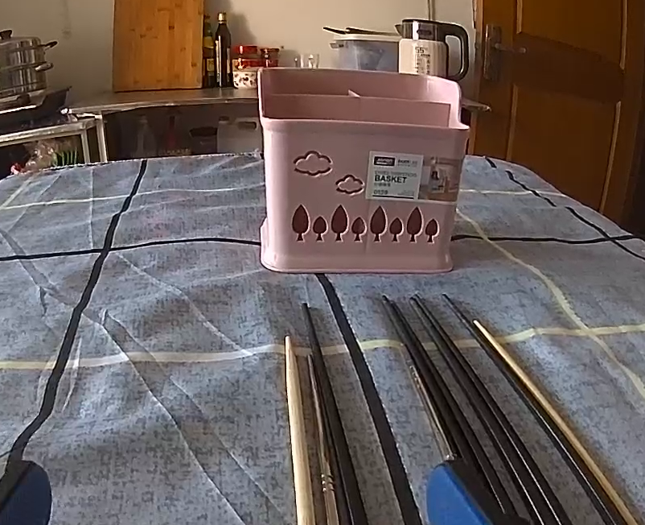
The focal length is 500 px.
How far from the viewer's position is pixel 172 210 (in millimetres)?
451

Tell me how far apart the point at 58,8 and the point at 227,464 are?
1.803m

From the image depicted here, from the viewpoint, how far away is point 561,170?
1660 mm

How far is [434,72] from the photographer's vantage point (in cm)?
133.5

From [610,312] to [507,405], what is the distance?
15.9 cm

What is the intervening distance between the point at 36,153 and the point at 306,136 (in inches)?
50.14

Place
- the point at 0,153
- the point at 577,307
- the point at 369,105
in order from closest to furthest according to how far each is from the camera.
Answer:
the point at 577,307, the point at 369,105, the point at 0,153

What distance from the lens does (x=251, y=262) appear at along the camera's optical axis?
371mm

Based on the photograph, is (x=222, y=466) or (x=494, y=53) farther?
(x=494, y=53)

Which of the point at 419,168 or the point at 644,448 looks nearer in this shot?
the point at 644,448

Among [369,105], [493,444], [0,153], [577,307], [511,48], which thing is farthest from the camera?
[511,48]

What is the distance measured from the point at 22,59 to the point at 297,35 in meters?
0.927

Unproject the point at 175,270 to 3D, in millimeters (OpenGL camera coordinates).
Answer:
(-106, -5, -347)

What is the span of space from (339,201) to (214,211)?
154 mm

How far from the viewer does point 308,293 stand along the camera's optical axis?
12.95 inches

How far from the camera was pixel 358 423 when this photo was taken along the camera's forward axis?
0.220 meters

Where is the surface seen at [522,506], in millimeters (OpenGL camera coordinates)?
(88, -97, -177)

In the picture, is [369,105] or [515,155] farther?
[515,155]

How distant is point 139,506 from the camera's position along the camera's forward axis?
0.164 metres

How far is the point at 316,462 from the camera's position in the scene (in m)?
0.196

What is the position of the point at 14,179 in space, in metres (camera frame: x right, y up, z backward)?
(-0.427, 0.130, -0.595)

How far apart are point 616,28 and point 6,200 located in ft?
6.372

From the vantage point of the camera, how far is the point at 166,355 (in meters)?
0.254
